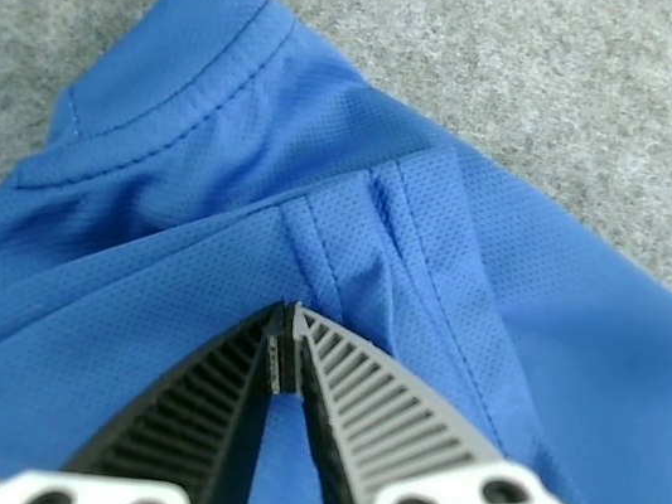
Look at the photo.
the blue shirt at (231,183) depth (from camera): 14.1 cm.
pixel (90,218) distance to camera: 13.4 cm.
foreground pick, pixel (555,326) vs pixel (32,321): Pixel (32,321).
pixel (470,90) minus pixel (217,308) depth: 3.6 cm.
